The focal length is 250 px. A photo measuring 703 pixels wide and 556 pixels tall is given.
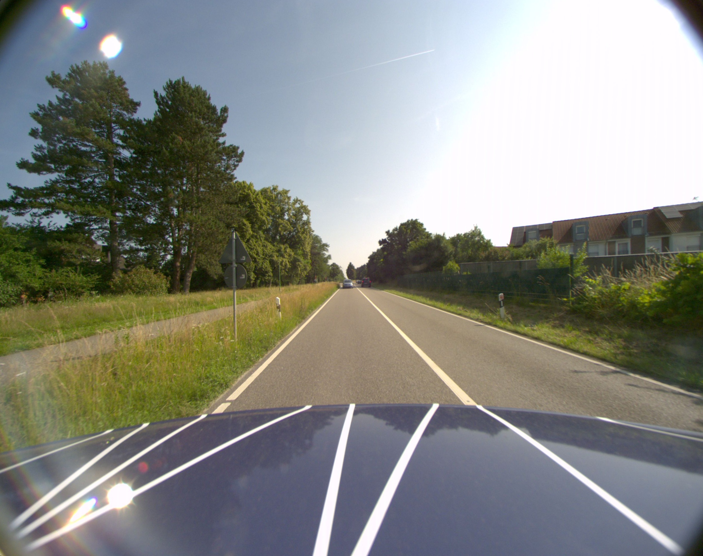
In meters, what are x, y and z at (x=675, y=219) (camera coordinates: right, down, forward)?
(38.22, -7.22, 29.24)

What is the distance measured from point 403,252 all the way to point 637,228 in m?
30.5

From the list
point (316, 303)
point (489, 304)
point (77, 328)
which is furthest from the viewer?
point (316, 303)

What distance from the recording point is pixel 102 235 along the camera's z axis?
22187 millimetres

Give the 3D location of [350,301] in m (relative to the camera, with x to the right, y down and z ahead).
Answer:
(-0.18, 1.52, 18.28)

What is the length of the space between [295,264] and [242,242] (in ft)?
39.2

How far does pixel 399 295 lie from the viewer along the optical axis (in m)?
23.7

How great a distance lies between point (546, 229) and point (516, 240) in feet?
15.6

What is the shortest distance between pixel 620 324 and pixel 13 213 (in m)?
33.0

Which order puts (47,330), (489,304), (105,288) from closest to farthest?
(47,330)
(489,304)
(105,288)

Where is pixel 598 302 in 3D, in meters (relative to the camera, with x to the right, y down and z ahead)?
(7.28, 0.65, 7.31)

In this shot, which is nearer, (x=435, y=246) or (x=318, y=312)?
(x=318, y=312)

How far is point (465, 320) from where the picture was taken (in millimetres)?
10052

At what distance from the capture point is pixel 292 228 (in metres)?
44.0

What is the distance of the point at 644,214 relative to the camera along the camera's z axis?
32.8 metres

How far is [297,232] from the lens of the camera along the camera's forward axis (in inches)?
1812

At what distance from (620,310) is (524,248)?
31891 mm

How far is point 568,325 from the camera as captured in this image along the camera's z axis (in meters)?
7.62

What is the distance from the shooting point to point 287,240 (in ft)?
157

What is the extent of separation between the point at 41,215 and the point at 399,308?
82.2 feet

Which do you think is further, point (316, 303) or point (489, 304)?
point (316, 303)

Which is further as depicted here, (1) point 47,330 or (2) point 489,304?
(2) point 489,304

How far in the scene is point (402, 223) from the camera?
53387mm
